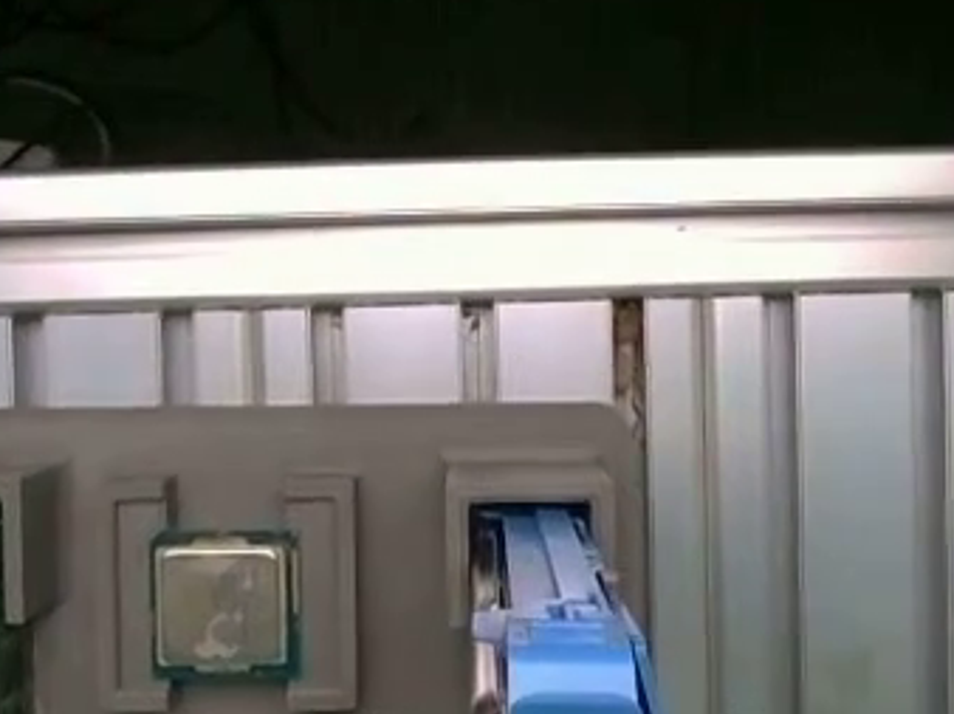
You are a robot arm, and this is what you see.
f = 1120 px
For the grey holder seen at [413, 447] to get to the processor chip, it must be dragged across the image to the left.
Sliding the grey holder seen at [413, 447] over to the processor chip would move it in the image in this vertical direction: down.
